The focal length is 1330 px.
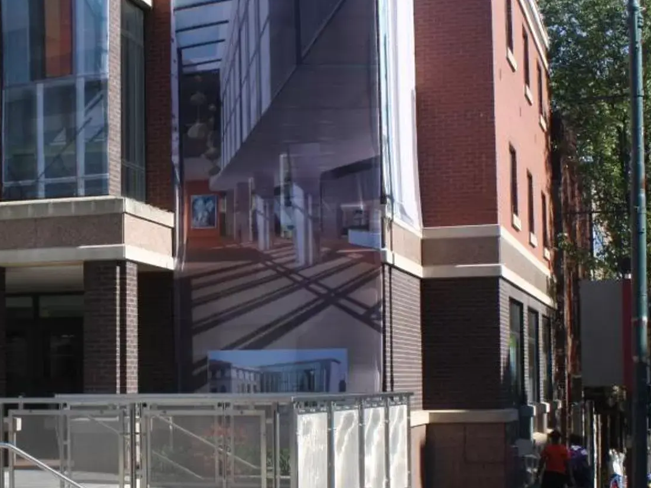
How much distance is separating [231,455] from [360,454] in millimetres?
2552

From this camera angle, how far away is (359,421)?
43.6ft

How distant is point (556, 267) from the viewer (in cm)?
3552

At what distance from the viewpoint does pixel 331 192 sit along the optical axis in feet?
70.5

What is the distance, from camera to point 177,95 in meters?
22.0

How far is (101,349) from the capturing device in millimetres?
19432

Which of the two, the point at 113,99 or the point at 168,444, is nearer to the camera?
the point at 168,444

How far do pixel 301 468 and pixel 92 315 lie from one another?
9169 millimetres

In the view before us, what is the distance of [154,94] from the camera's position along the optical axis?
72.7 ft

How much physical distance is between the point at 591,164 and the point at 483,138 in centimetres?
1528

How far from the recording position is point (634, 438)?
67.2ft

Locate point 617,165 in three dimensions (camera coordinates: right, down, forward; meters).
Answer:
(7.64, -2.06, 37.09)

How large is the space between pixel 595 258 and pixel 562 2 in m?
8.45

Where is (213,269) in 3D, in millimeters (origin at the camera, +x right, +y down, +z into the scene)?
(-1781, 404, 21345)

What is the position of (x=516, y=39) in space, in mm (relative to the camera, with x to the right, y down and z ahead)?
(3805, -4121, 28092)

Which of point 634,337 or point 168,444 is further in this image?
point 634,337

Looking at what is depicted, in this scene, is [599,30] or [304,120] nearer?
[304,120]

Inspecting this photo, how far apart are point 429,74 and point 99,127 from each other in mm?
7054

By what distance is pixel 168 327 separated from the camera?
21417 mm

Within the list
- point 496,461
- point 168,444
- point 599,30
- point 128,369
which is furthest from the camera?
point 599,30

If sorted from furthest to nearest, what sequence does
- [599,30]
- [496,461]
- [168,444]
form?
[599,30]
[496,461]
[168,444]

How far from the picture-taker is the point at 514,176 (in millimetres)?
27343

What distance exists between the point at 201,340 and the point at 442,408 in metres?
4.86
